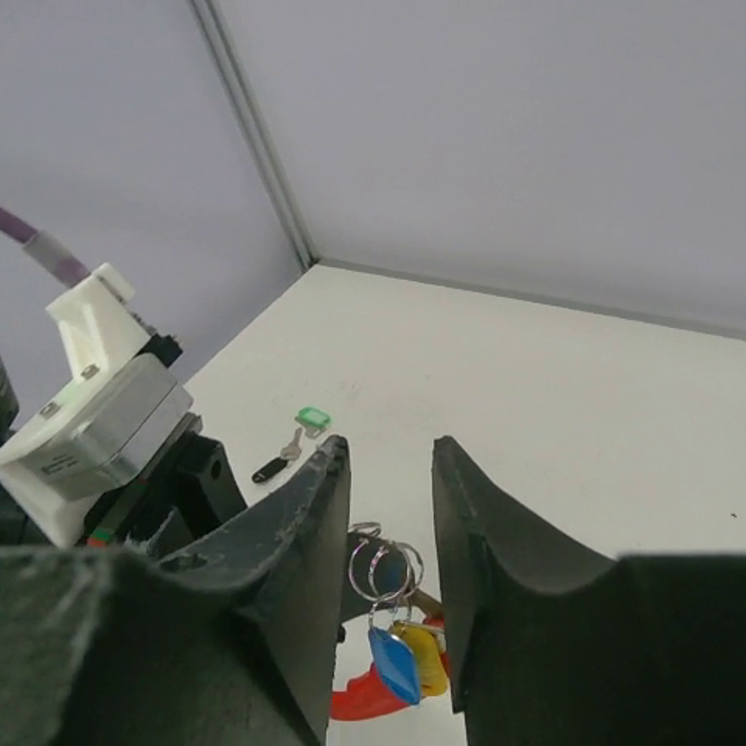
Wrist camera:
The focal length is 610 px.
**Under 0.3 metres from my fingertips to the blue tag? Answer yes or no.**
Yes

